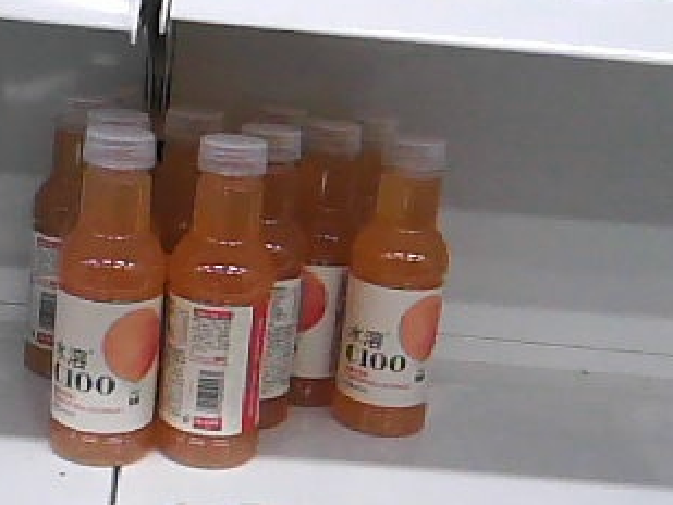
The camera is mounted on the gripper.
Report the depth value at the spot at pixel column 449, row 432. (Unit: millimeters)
~745 mm.

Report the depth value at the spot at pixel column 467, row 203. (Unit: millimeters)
~862 mm.

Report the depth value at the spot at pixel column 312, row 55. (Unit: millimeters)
~822 mm.

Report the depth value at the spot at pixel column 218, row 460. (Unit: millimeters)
~640 mm.

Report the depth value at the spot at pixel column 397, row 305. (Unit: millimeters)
~699 mm.

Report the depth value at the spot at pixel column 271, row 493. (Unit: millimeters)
~624 mm.

